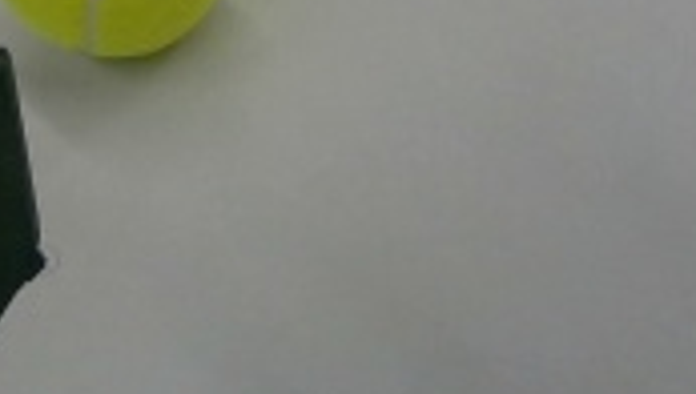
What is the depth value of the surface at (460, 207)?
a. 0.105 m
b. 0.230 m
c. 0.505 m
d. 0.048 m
b
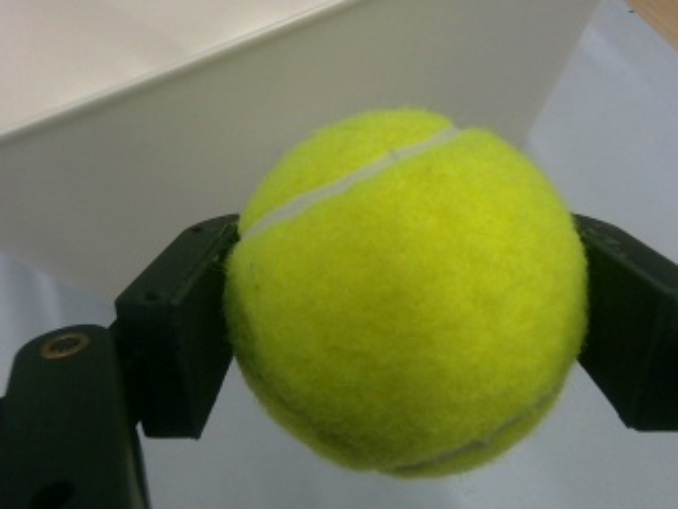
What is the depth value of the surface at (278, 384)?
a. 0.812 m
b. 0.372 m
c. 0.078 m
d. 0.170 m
c
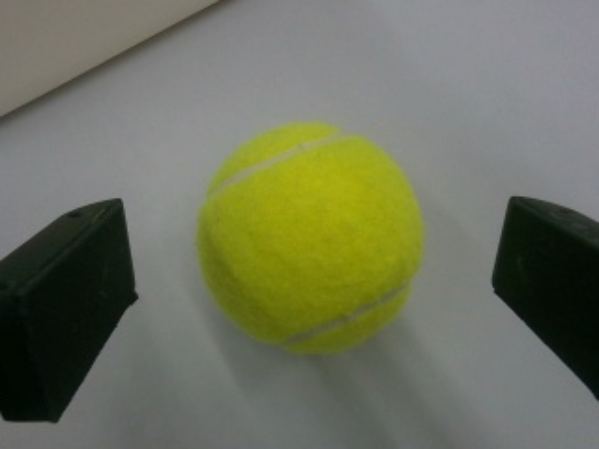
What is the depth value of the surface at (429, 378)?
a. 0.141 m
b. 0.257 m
a
